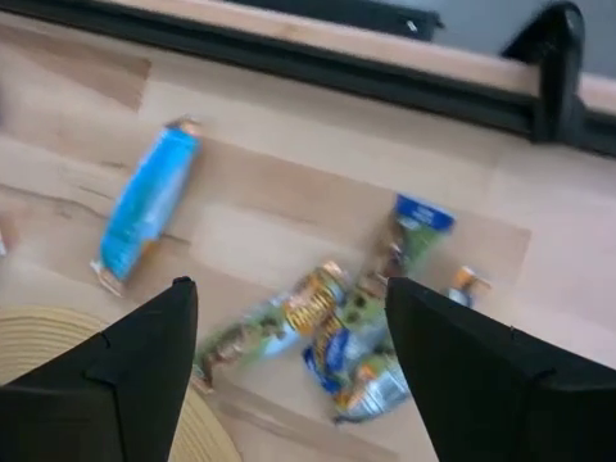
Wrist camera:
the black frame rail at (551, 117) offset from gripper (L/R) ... Right: 0.147 m.
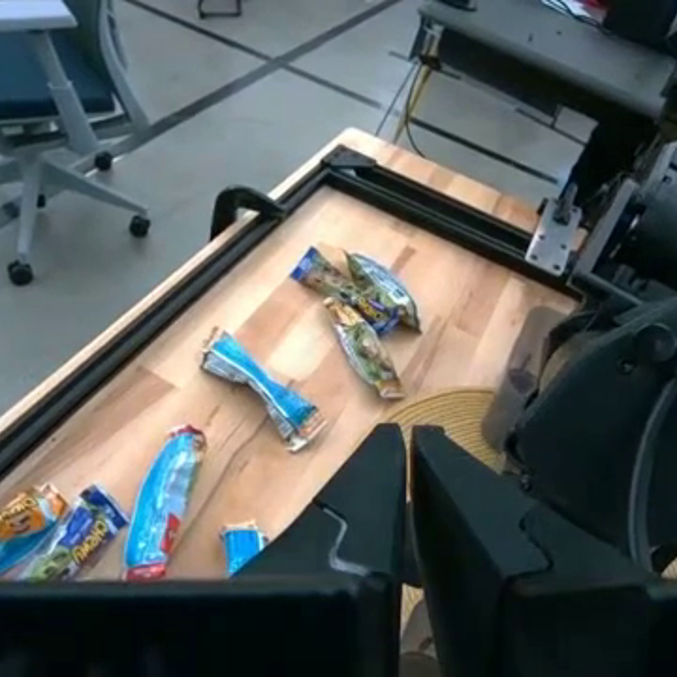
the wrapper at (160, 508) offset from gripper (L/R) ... Left: 0.145 m.
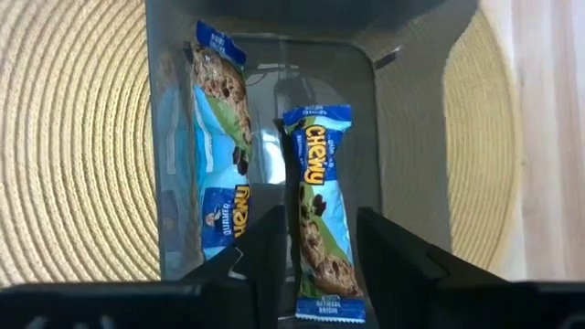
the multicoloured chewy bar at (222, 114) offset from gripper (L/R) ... Left: 0.047 m.
